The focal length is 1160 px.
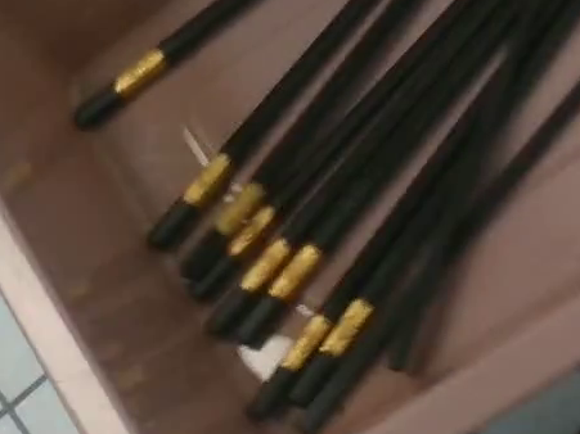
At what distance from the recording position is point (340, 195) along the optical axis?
15.38 inches

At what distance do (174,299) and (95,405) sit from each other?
0.293 feet

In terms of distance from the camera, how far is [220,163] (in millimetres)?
401

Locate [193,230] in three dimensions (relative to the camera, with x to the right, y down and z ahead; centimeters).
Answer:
(-3.3, 0.5, 40.1)

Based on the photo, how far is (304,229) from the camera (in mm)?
388

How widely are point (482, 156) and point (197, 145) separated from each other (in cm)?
9.7

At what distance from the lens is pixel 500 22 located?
0.395 m

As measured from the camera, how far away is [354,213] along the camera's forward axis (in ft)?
1.277

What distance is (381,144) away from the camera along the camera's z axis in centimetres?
39.1

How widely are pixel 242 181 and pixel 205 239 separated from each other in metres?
0.025

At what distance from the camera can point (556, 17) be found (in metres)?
0.392

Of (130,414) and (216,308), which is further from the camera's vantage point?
(216,308)

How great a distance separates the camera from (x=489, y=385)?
27.8 cm

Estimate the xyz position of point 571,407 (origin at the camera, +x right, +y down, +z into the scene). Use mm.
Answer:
(84, 58, 365)

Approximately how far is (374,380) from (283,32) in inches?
4.93

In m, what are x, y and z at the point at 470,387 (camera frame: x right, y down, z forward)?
(0.042, 0.040, 0.278)

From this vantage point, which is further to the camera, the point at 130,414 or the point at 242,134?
the point at 242,134

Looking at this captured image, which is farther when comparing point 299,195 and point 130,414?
point 299,195

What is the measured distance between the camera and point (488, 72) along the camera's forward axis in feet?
1.301

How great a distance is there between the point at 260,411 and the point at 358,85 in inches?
4.58

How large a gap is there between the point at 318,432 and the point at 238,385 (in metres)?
0.031
